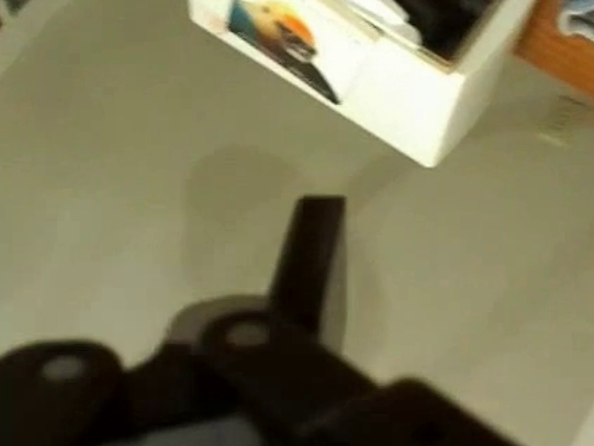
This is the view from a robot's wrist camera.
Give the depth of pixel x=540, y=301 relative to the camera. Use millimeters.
2155 mm
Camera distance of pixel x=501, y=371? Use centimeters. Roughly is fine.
211 cm
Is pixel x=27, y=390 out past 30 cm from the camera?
nope
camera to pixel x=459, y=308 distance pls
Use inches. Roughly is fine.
86 in
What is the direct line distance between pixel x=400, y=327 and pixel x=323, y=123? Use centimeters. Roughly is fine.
54 cm
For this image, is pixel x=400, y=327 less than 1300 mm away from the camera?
nope
